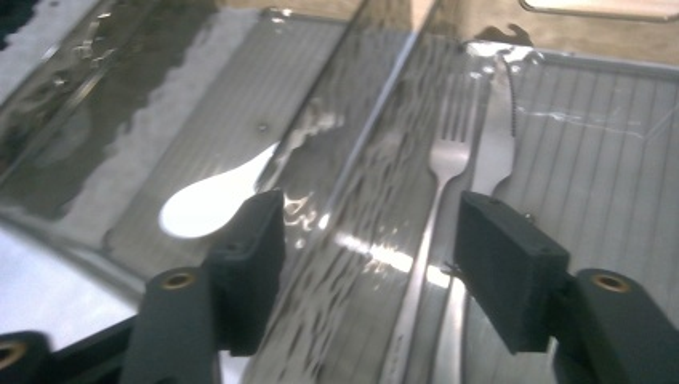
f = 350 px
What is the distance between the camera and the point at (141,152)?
26.1 centimeters.
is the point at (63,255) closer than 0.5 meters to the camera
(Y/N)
Y.
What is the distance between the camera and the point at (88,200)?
27.2 centimeters.
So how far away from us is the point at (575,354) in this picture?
6.2 centimeters.
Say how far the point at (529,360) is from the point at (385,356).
6.9 centimeters.
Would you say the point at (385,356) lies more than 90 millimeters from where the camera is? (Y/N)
Y.
